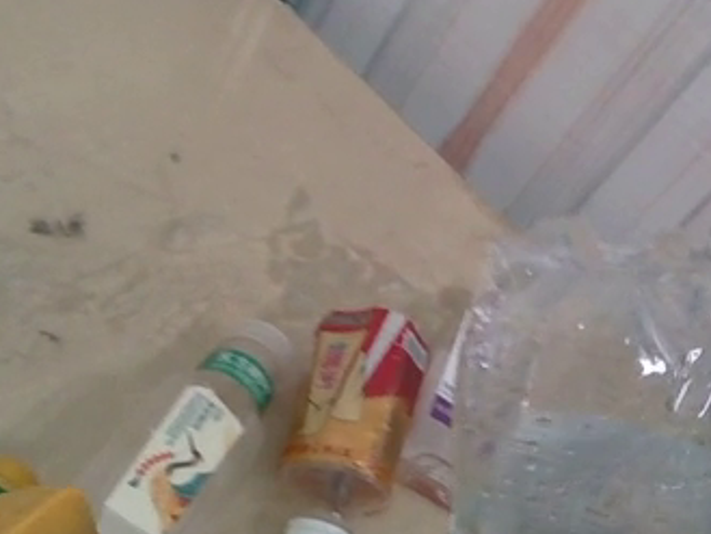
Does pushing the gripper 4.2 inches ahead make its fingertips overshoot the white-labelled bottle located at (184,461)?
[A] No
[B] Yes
[A]
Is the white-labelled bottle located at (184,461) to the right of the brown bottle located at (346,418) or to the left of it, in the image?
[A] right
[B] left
[B]
